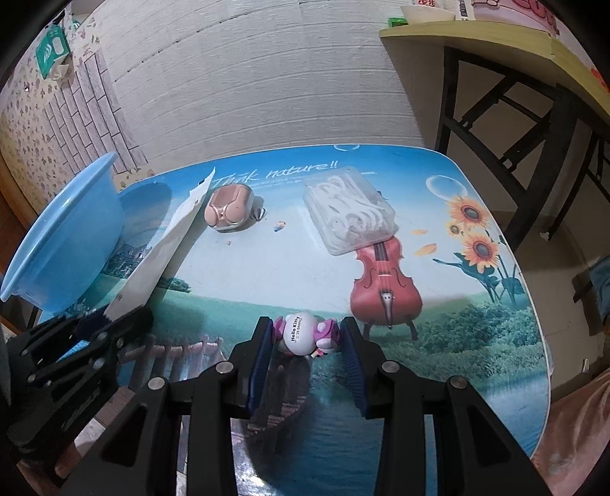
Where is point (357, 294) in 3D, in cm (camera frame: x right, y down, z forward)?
(3.3, 2.1, 14.5)

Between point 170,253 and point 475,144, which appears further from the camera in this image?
point 475,144

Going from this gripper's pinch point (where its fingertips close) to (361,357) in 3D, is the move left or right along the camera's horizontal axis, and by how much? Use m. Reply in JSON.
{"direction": "right", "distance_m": 0.020}

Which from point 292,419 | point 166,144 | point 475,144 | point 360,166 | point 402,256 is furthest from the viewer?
point 166,144

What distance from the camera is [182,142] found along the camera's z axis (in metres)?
0.69

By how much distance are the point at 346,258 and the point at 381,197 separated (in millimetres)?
55

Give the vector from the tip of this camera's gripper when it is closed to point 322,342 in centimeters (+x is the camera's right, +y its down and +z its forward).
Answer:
(0.7, 0.2, -2.3)

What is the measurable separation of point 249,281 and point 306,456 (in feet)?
0.39

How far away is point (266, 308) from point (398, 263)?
0.10 meters

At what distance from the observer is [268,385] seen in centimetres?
11.5

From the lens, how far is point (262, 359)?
0.287ft

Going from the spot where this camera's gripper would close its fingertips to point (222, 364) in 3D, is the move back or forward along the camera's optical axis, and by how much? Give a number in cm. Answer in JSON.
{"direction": "back", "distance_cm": 5.3}

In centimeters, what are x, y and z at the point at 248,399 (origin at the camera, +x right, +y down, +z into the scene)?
(-1.8, 4.4, 6.4)

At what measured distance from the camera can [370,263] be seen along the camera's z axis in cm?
15.9

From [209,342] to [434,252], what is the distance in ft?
0.56

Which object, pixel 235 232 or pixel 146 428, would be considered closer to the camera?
pixel 146 428

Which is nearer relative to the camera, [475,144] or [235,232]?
[235,232]

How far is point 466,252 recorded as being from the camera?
15.3 centimetres

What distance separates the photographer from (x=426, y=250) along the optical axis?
6.28 inches

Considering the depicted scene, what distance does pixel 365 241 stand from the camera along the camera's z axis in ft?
0.54

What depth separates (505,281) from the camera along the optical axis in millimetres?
129

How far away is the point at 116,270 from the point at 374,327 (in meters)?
0.26

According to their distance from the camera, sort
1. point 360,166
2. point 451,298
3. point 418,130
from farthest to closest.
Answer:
point 418,130 > point 360,166 > point 451,298

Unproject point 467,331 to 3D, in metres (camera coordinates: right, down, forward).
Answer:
(0.101, 0.044, 0.115)

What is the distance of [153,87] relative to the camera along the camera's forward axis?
49.5 cm

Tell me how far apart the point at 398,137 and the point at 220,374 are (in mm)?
801

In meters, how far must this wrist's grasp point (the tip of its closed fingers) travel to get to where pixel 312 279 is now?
0.04
